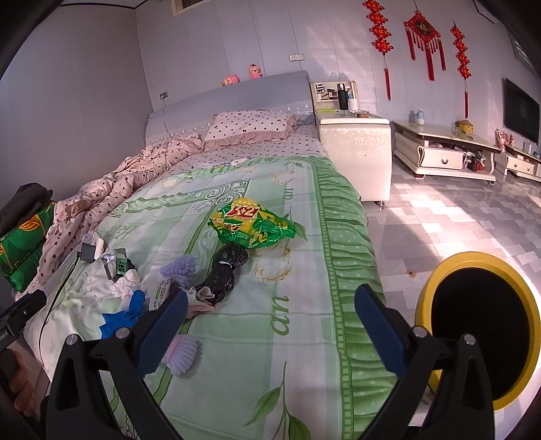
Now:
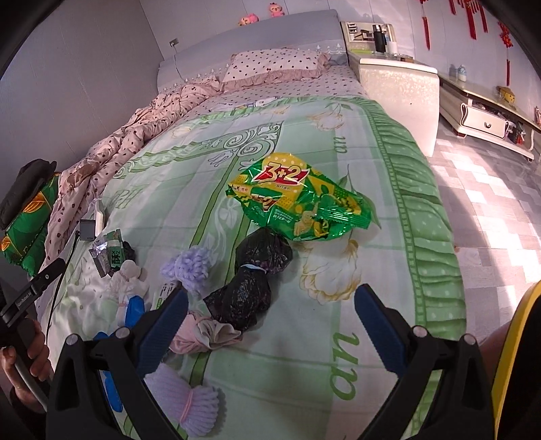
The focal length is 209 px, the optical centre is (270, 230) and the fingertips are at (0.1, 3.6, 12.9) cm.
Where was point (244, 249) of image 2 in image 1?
[218, 254]
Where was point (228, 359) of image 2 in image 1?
[205, 320]
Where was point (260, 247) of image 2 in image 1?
[228, 252]
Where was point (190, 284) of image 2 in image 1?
[181, 277]
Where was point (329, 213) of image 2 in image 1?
[268, 228]
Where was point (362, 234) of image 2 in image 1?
[293, 243]
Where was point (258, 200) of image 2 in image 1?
[228, 228]
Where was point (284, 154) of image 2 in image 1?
[245, 198]
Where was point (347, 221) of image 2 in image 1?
[279, 233]
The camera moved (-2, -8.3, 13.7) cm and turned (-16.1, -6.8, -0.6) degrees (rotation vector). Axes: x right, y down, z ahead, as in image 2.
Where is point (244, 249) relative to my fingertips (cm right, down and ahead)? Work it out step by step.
Same point in image 1: (218, 254)
Lens distortion: small
Without the rotation = (218, 254) rotated by (16.1, 6.8, 0.6) degrees = (244, 194)
Shift in y = 194 - 249 = -55 px
Pixels from centre = 194 - 230 = -36 px
Depth = (focal length · move down - pixels from centre · move ahead) / shift = (209 · (-8.3) - (-36) · 13.7) / (-55) = (-1734.7 - (-493.2)) / (-55) = -1241.5 / (-55) = 22.6 cm
Right of the camera = (x - centre x) · depth / focal length = (244 - 270) · 22.6 / 209 = -2.8 cm
Down from the camera = (y - centre y) · depth / focal length = (249 - 230) · 22.6 / 209 = 2.1 cm
From the fingertips = (right, down, depth) - fingertips = (-2.8, 2.1, 22.6) - (0.1, 3.6, 12.9) = (-2.9, -1.5, 9.7) cm
Between the fingers? no
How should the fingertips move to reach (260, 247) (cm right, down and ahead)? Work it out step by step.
Same point in image 1: (228, 252)
Lens distortion: small
Without the rotation = (228, 252) rotated by (16.1, 6.8, 0.6) degrees = (253, 193)
Shift in y = 193 - 247 = -54 px
Pixels from centre = 193 - 230 = -37 px
Depth = (focal length · move down - pixels from centre · move ahead) / shift = (209 · (-8.3) - (-37) · 13.7) / (-54) = (-1734.7 - (-506.9)) / (-54) = -1227.8 / (-54) = 22.7 cm
Right of the camera = (x - centre x) · depth / focal length = (260 - 270) · 22.7 / 209 = -1.1 cm
Down from the camera = (y - centre y) · depth / focal length = (247 - 230) · 22.7 / 209 = 1.8 cm
From the fingertips = (right, down, depth) - fingertips = (-1.1, 1.8, 22.7) - (0.1, 3.6, 12.9) = (-1.2, -1.8, 9.8) cm
Between the fingers? no
